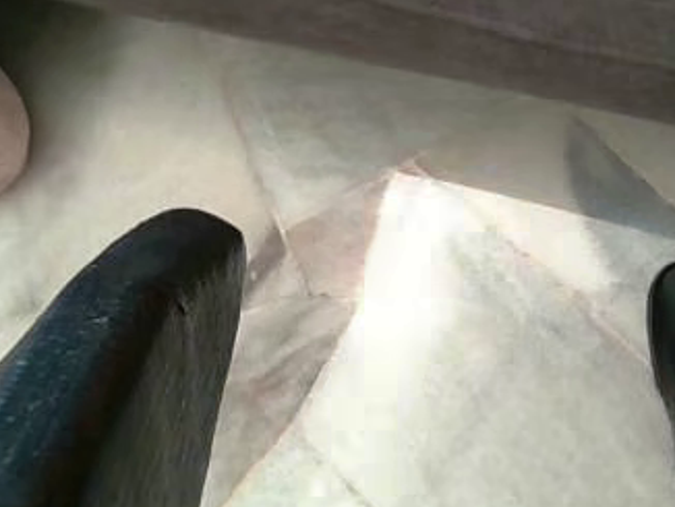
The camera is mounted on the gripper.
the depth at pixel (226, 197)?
Approximately 71.8 centimetres.

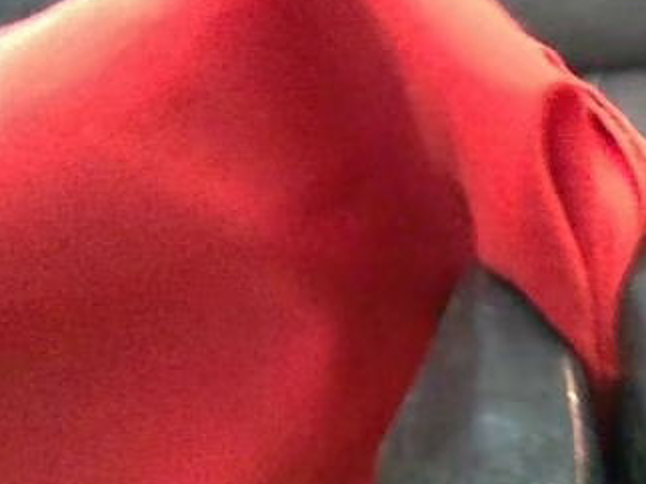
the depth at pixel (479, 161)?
Approximately 6.8 centimetres.

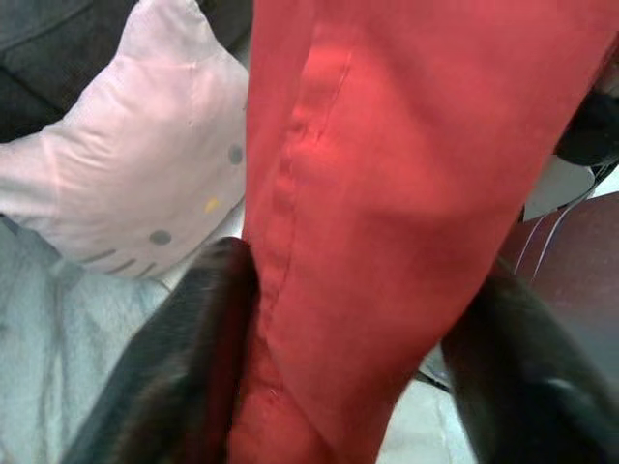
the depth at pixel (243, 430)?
Approximately 6.9 centimetres.

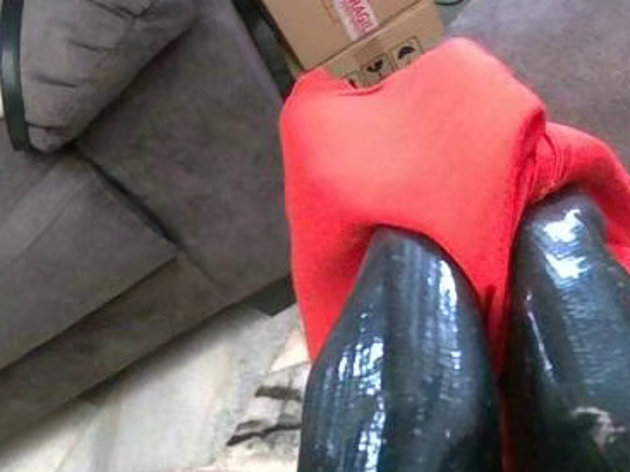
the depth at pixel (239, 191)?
Approximately 86.8 centimetres.

